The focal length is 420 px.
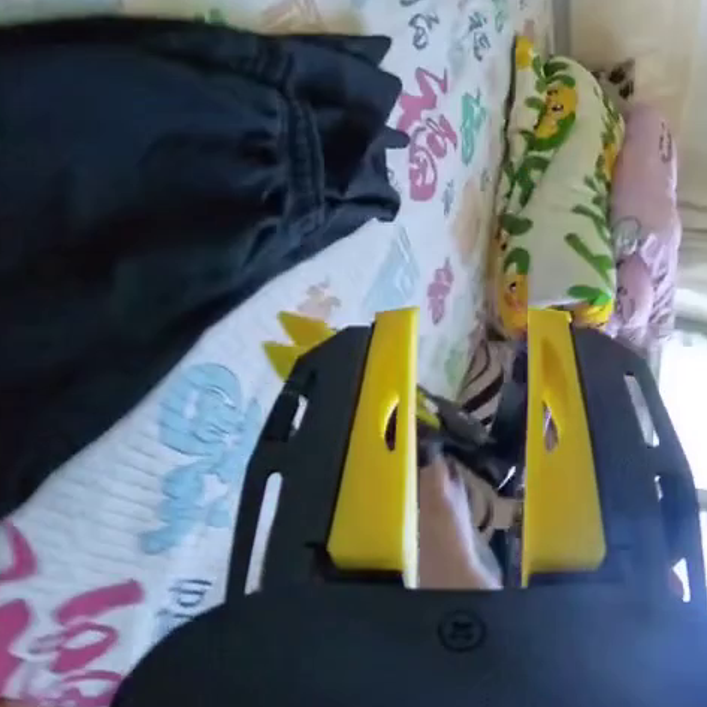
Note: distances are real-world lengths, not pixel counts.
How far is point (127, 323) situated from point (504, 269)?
2.607 feet

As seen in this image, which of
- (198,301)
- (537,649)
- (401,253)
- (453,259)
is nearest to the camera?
(537,649)

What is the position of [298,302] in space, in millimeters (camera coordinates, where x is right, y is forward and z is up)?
(-50, 373, 44)

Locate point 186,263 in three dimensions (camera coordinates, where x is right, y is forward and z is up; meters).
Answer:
(-0.105, 0.252, 0.052)

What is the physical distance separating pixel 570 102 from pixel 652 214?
349 millimetres

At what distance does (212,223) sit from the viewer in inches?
10.28

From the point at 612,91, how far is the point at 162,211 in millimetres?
1499

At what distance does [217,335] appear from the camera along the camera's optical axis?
0.31 m

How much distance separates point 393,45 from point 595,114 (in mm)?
759

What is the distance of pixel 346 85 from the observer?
30.3 centimetres

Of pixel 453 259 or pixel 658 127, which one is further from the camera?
pixel 658 127

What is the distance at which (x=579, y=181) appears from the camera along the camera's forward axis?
0.79m

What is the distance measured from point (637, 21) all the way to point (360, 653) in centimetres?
168.1

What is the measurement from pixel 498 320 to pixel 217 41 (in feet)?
2.92

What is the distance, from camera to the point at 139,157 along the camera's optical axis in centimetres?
21.0

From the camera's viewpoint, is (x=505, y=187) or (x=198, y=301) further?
(x=505, y=187)

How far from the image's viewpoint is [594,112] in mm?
811

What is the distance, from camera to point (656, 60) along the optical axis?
38.00 inches

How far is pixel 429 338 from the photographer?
679mm

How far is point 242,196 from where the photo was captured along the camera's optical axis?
10.75 inches

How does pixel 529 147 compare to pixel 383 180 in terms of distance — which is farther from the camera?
pixel 529 147

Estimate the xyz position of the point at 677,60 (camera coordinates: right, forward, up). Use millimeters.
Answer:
(1078, 922, 1032)

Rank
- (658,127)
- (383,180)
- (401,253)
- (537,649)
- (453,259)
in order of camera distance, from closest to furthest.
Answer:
(537,649), (383,180), (401,253), (453,259), (658,127)
